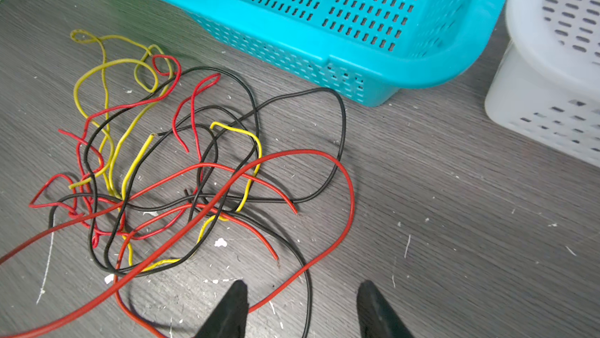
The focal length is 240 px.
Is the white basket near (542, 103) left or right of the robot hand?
right

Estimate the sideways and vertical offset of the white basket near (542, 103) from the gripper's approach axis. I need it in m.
0.133 m right / 0.053 m up

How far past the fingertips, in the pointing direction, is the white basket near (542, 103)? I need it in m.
0.070 m

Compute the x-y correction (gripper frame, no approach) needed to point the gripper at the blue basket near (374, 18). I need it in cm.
6.3 cm right / 9.7 cm up

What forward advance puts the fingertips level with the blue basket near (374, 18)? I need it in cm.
19.8 cm

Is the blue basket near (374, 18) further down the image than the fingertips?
no

